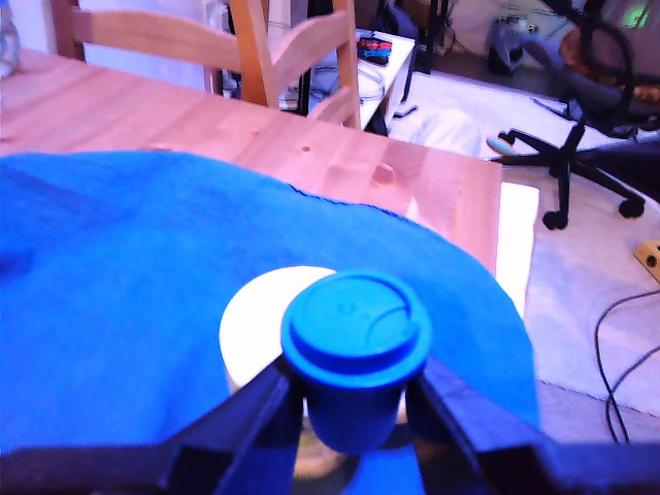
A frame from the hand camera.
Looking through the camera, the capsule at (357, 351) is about 9.3 cm away.
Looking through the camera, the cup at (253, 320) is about 22.8 cm away.
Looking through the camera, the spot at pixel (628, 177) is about 27.4 cm away.
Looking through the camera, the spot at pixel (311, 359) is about 9.6 cm away.
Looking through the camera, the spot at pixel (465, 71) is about 281.4 cm away.
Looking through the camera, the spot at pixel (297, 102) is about 124.0 cm away.
